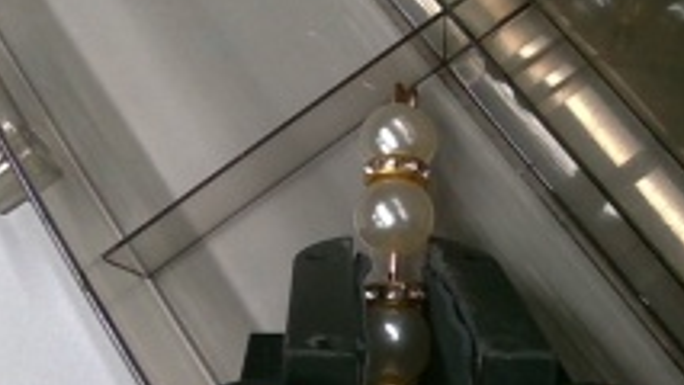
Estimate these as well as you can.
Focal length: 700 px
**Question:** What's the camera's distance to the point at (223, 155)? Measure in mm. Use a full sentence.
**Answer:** In this image, the depth of the point at (223, 155) is roughly 126 mm.

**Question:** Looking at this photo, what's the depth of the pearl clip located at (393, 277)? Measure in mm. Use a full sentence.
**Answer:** In camera coordinates, the pearl clip located at (393, 277) has a depth of 87 mm.

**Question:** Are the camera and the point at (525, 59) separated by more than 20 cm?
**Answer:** no

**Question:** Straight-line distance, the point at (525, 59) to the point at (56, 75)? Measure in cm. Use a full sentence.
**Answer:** From the point at (525, 59) to the point at (56, 75) it is 8.7 cm.

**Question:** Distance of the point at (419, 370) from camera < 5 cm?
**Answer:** no

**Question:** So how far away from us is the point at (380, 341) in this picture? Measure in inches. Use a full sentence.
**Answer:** Measured from the camera, the point at (380, 341) is 3.4 in away.

